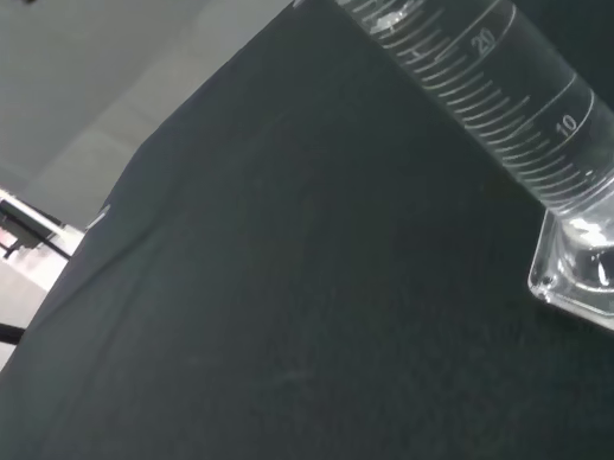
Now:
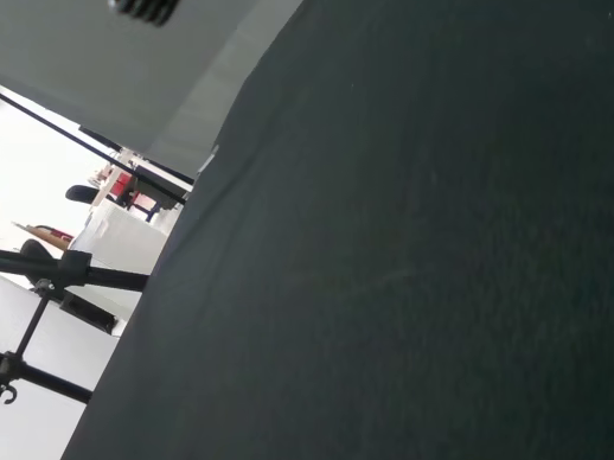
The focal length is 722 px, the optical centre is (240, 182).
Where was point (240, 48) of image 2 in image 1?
[131, 102]
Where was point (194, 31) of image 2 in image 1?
[88, 80]
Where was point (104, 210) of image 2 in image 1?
out of view
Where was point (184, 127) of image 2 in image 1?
[63, 172]
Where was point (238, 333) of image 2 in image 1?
[131, 409]
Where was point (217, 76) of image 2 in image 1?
[105, 126]
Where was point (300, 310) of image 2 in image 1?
[198, 395]
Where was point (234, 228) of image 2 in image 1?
[127, 299]
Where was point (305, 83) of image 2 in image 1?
[207, 168]
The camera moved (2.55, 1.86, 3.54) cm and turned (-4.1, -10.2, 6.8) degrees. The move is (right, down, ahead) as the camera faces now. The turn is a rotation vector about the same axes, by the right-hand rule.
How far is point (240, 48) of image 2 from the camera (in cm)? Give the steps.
Same point in image 1: (131, 102)
Lens distortion: small
With the camera's turn undone = (131, 102) rotated by (4.1, 10.2, -6.8) degrees = (248, 56)
Parallax in x = 248 − 240 = 8 px, too small to triangulate
Depth by eye ≈ 197.7 cm
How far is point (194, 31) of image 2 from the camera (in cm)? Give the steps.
Same point in image 1: (88, 80)
Lens distortion: small
With the camera's turn undone = (88, 80) rotated by (4.1, 10.2, -6.8) degrees = (204, 41)
Parallax in x = 204 − 194 = 10 px
Pixels from centre = 204 − 240 = -36 px
Depth = (focal length × move right − pixels from centre × move ahead) ÷ parallax = (722 × 2.55 − (-36) × 3.54) ÷ 10 = (1841.1 − (-127.44)) ÷ 10 = 1968.54 ÷ 10 = 196.9 cm
